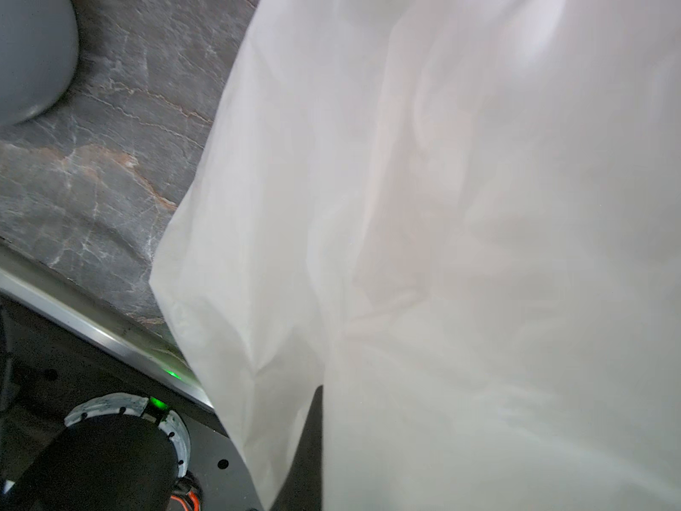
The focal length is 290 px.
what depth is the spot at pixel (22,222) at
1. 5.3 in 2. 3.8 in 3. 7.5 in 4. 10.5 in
1. 5.3 in
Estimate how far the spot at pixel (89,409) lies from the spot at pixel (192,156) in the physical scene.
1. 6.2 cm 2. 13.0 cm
2. 13.0 cm
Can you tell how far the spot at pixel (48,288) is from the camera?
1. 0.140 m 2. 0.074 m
1. 0.140 m
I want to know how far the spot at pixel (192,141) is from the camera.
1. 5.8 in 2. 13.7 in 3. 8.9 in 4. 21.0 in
1. 5.8 in
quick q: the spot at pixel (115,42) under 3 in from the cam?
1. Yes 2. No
2. No
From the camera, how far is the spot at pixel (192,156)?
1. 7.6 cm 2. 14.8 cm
2. 14.8 cm
